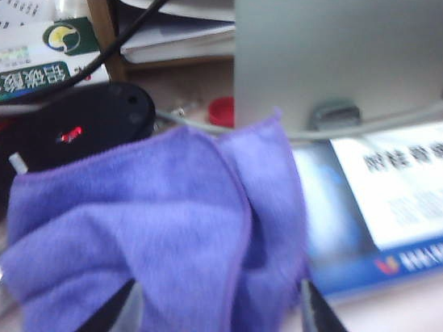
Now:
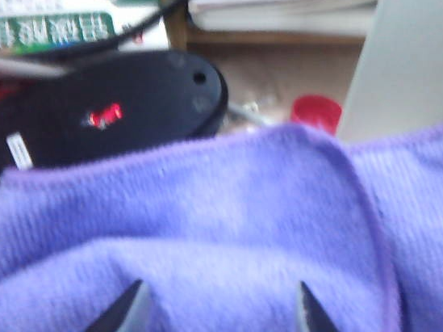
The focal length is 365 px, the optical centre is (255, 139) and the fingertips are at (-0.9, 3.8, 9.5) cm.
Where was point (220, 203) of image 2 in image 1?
[152, 178]
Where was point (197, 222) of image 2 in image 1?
[139, 191]
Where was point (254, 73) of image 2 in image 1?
[183, 85]
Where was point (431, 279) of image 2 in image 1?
[264, 200]
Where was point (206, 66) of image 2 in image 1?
[137, 91]
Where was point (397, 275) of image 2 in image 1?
[249, 201]
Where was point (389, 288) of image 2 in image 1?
[245, 209]
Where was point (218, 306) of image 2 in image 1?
[148, 232]
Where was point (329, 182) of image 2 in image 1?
[208, 157]
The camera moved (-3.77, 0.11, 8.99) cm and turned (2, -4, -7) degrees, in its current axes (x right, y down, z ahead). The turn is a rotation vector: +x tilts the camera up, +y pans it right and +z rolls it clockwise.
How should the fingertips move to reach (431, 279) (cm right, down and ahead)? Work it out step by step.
In image 1: (264, 200)
Lens distortion: small
Without the rotation = (264, 200) rotated by (-2, 4, 7) degrees = (281, 216)
Shift in x = 281 - 431 = -150 px
Pixels from centre = 281 - 255 = 26 px
Depth = (focal length * move right - pixels from centre * move ahead) / shift = (365 * (-3.77) - 26 * 8.99) / (-150) = (-1376.05 - 233.74) / (-150) = -1609.79 / (-150) = 10.7 cm
Right of the camera = (x - centre x) * depth / focal length = (431 - 255) * 10.7 / 365 = 5.2 cm
Down from the camera = (y - centre y) * depth / focal length = (279 - 139) * 10.7 / 365 = 4.1 cm
Offset = (right, down, depth) - fingertips = (5.2, 4.1, 10.7) - (-0.9, 3.8, 9.5) = (6.1, 0.3, 1.2) cm
Between the fingers? no
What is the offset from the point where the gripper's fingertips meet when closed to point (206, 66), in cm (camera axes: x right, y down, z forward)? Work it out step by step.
In image 1: (137, 91)
Lens distortion: small
Without the rotation = (137, 91) rotated by (-2, 4, 7) degrees = (171, 93)
Shift in x = 171 - 206 = -35 px
Pixels from centre = 171 - 255 = -84 px
Depth = (focal length * move right - pixels from centre * move ahead) / shift = (365 * (-3.77) - (-84) * 8.99) / (-35) = (-1376.05 - (-755.16)) / (-35) = -620.89 / (-35) = 17.7 cm
Right of the camera = (x - centre x) * depth / focal length = (206 - 255) * 17.7 / 365 = -2.4 cm
Down from the camera = (y - centre y) * depth / focal length = (66 - 139) * 17.7 / 365 = -3.5 cm
Offset = (right, down, depth) - fingertips = (-2.4, -3.5, 17.7) - (-0.9, 3.8, 9.5) = (-1.5, -7.3, 8.2) cm
Between the fingers? no
